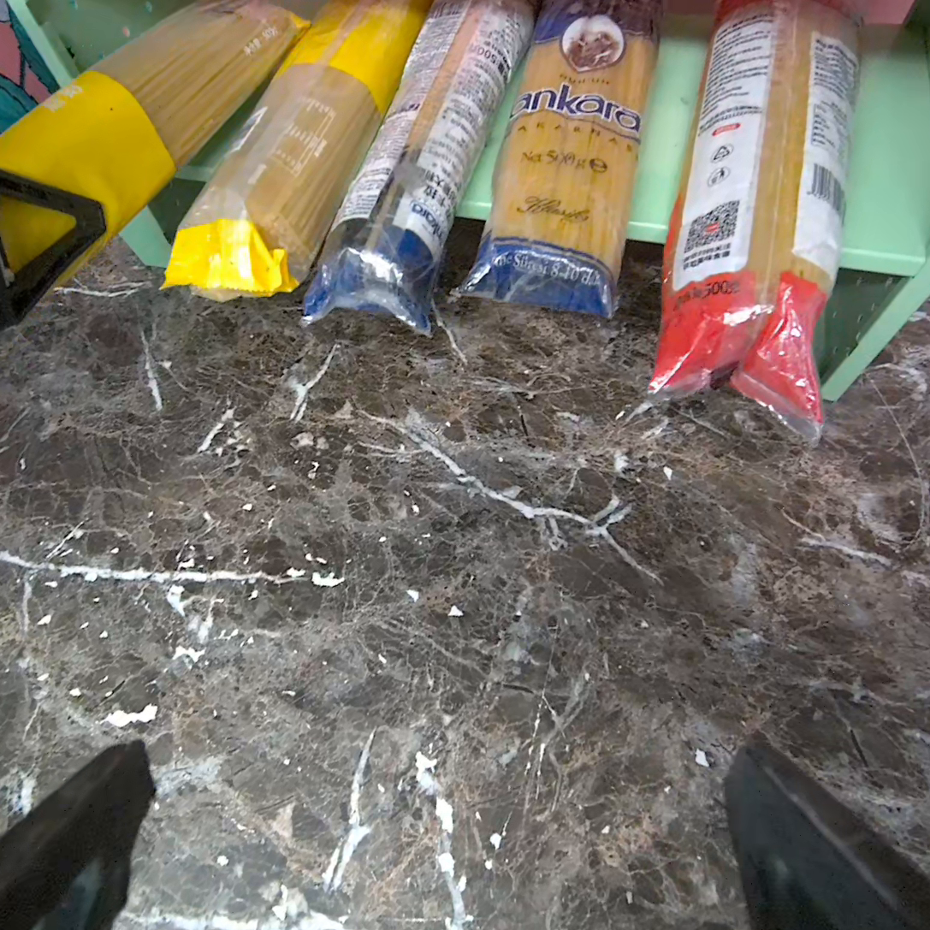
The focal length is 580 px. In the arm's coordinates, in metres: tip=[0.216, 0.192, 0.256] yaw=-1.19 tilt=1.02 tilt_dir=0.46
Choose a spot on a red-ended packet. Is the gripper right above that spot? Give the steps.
Red-ended packet: at (752, 251)
Where the gripper would land: (491, 807)
Gap right in the image ≈ 0.132 m
Gap up in the image ≈ 0.189 m
Image right, in the arm's axes = (cos(yaw), sin(yaw)) = (cos(-1.19), sin(-1.19)) = (0.372, -0.928)
Image up, in the arm's axes = (-sin(yaw), cos(yaw)) = (0.928, 0.372)
Move = gap right × image right + gap up × image up = 0.132 × (0.372, -0.928) + 0.189 × (0.928, 0.372) = (0.224, -0.052) m
Goal = tip + move = (0.216, 0.192) + (0.224, -0.052) = (0.440, 0.140) m
Distance to move = √(0.224² + (-0.052)²) = 0.230 m
Lined up (within 0.02 m)? 0.230 ≥ 0.02, so no
